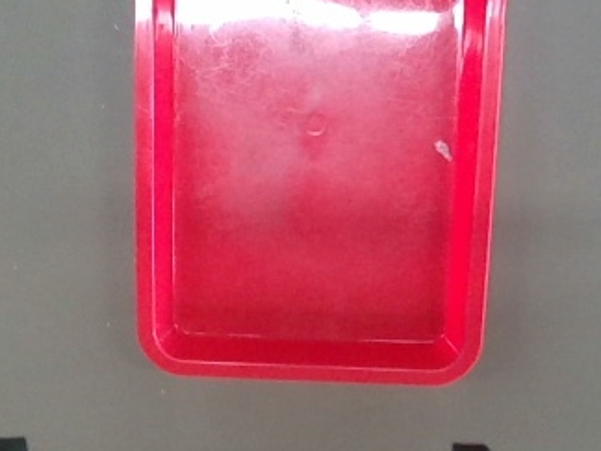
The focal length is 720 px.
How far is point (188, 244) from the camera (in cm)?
57.1
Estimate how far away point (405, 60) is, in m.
0.542
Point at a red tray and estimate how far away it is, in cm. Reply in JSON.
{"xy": [319, 149], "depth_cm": 55.6}
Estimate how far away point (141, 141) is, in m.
0.533
